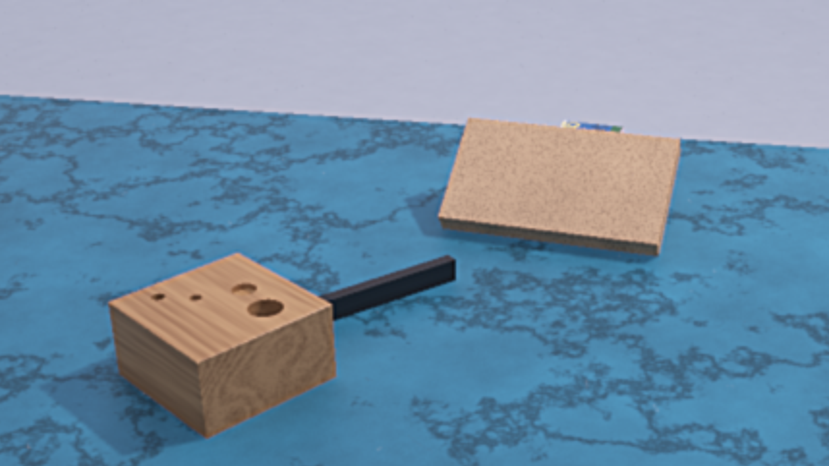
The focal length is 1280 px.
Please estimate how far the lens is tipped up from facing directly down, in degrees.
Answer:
About 64 degrees
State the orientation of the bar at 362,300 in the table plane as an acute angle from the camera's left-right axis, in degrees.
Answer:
About 33 degrees
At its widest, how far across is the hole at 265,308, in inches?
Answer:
About 0.8 in
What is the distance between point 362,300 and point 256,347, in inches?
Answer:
About 4.7 in
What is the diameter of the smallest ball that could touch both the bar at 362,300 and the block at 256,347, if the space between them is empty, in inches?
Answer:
About 0.8 in
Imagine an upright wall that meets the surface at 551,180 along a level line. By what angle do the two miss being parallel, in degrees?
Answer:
About 55 degrees
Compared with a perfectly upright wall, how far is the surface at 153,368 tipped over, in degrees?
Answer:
About 0 degrees
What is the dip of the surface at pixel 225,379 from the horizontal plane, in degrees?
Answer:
About 90 degrees
